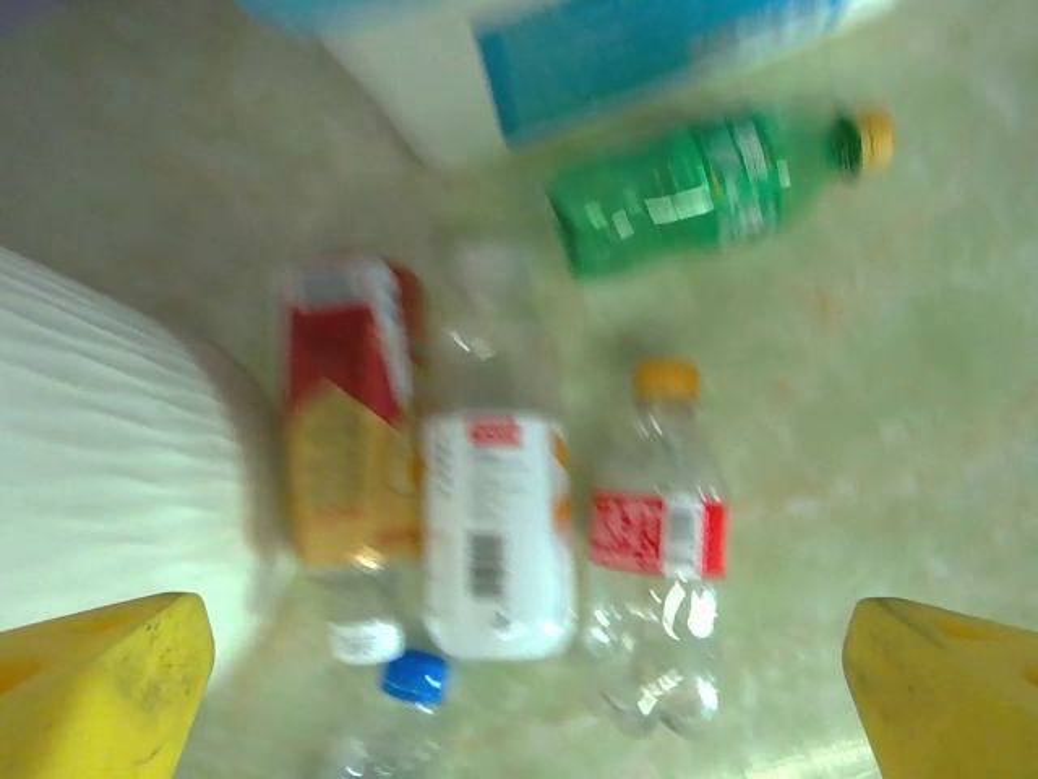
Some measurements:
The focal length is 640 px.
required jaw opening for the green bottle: 6 cm
